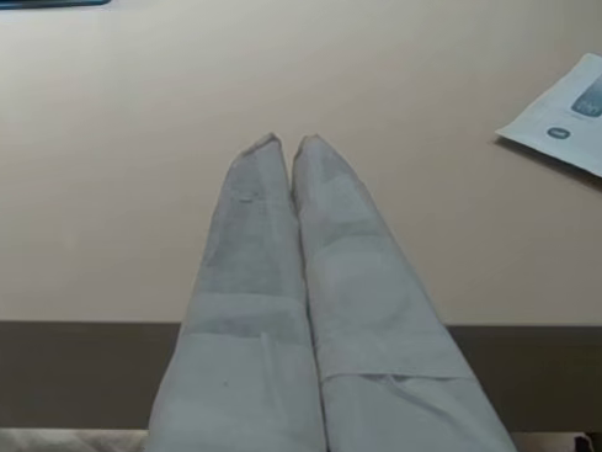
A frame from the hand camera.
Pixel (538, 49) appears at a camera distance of 54.8 centimetres.
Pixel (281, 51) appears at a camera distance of 52.8 centimetres.
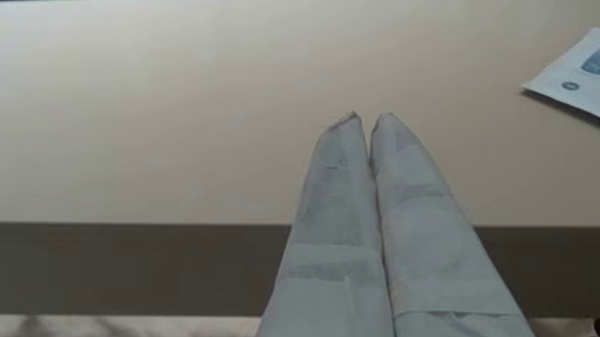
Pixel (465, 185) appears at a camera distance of 40.8 centimetres.
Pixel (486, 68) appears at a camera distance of 50.6 centimetres.
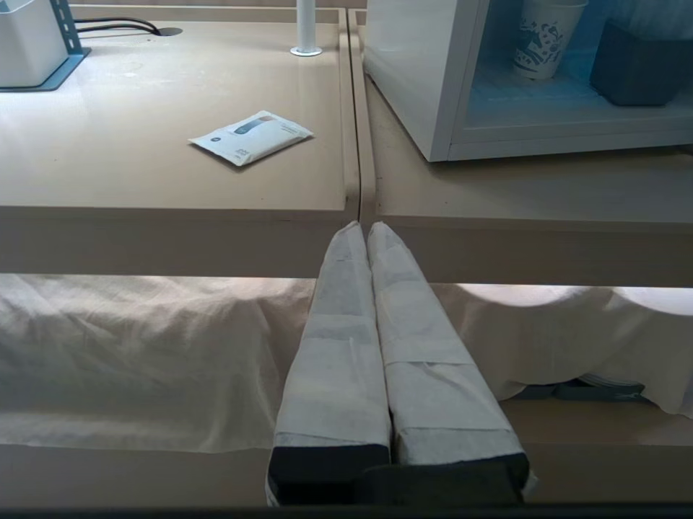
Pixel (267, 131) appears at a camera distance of 58.4 centimetres.
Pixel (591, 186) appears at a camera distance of 53.1 centimetres.
